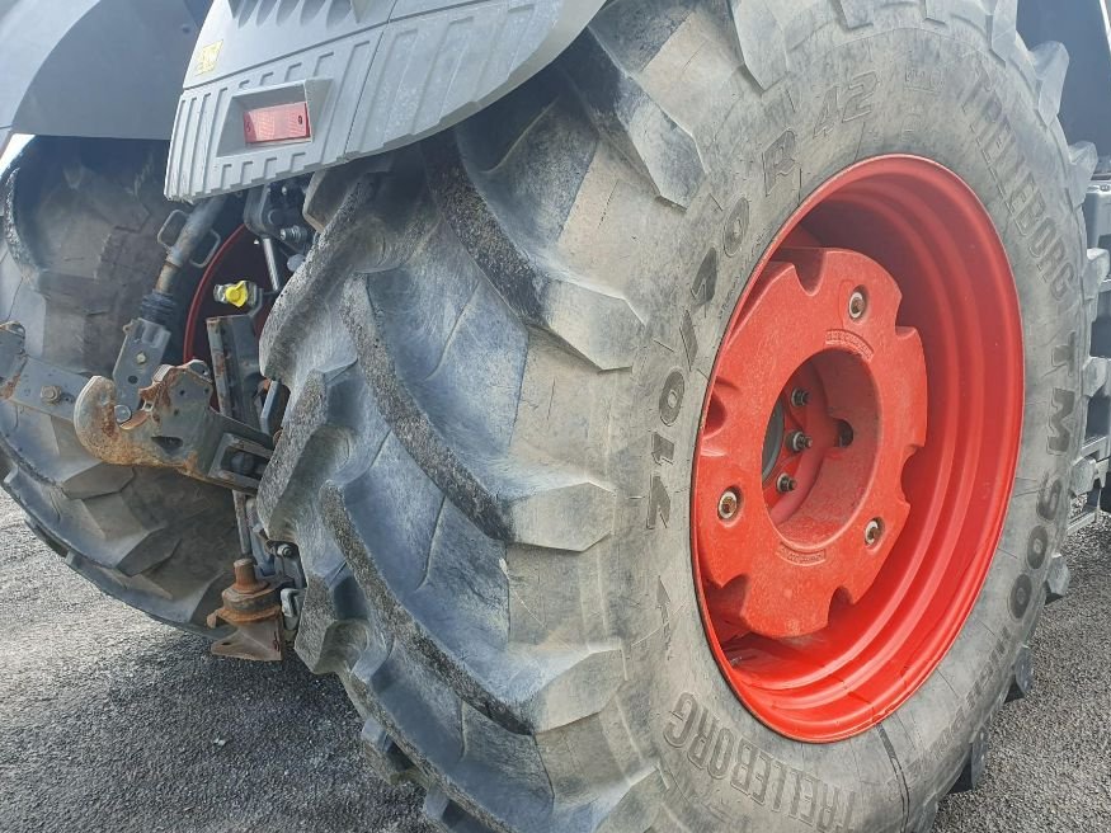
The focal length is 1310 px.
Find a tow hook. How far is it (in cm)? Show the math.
Position in the image: (253, 616)
Edge pixels: (252, 659), (255, 561)
Apparent size = √((255 - 252)² + (659 - 561)²) = 98 px
Real size ≈ 23.6 cm
Depth = focal length · real size / apparent size = 1310 · 23.6 / 98 = 315.5 cm
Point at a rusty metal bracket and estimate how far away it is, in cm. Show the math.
Position in the image: (172, 431)
Edge pixels: (78, 401), (268, 456)
Apparent size = √((268 - 78)² + (456 - 401)²) = 198 px
Real size ≈ 40.3 cm
Depth = focal length · real size / apparent size = 1310 · 40.3 / 198 = 266.6 cm
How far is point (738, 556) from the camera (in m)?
2.623
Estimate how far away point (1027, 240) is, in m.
2.899
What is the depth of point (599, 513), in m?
2.111
